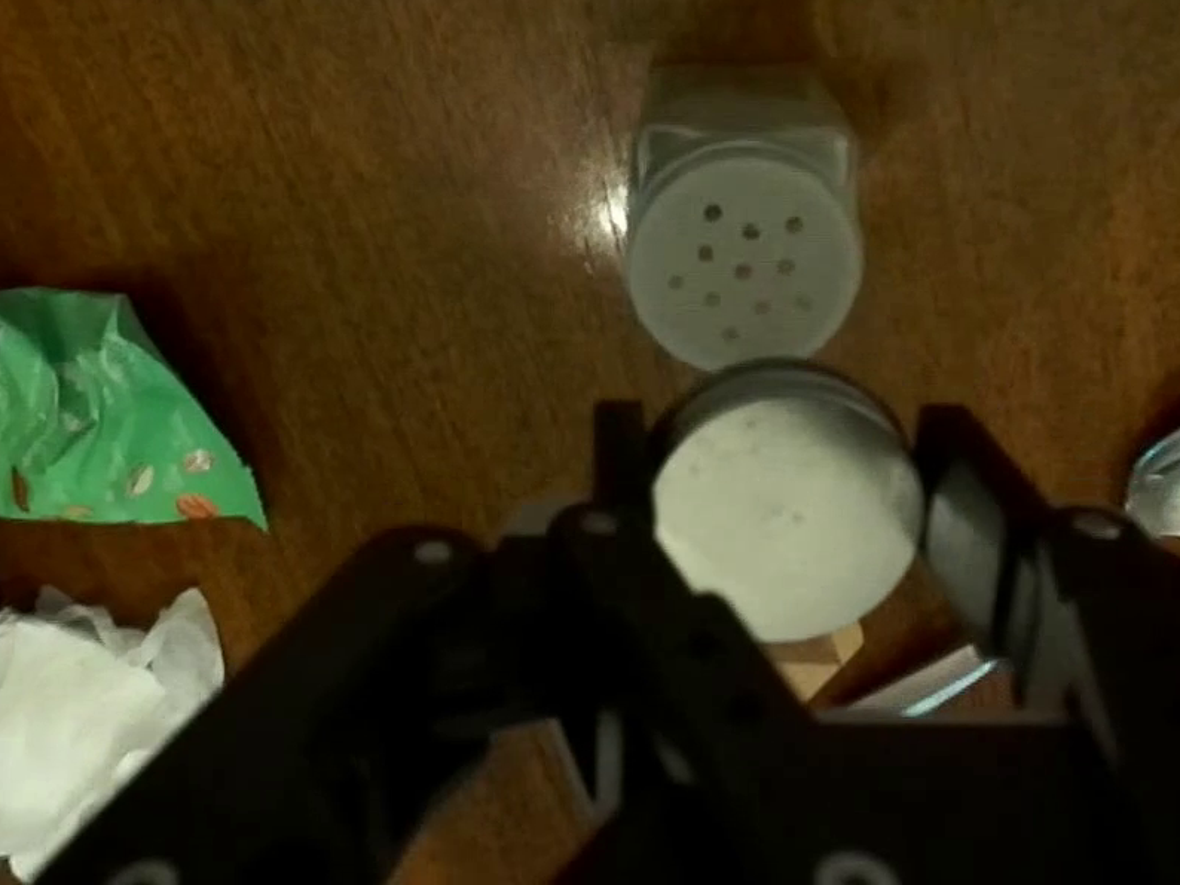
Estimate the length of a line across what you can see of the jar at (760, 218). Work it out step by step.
Actual size: about 3.8 cm
Edge pixels: (626, 218), (858, 218)
Size in pixels = 858 - 626 = 232 px
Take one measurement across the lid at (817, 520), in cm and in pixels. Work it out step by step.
Actual size: about 4.3 cm
Edge pixels: (679, 410), (897, 584)
Size in pixels = sqrt((897 - 679)^2 + (584 - 410)^2) = 279 px
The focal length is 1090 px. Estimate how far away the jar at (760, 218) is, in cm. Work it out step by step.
Depth = focal length * actual size / size in pixels = 1090 * 3.8 / 232 = 17.9 cm
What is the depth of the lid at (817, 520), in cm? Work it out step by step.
Depth = focal length * actual size / size in pixels = 1090 * 4.3 / 279 = 16.8 cm
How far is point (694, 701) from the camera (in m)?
0.089
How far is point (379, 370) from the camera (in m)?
0.316
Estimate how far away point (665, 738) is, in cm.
8.7
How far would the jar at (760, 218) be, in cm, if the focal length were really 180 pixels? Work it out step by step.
Depth = focal length * actual size / size in pixels = 180 * 3.8 / 232 = 2.9 cm
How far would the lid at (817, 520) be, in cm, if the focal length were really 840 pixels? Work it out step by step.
Depth = focal length * actual size / size in pixels = 840 * 4.3 / 279 = 12.9 cm
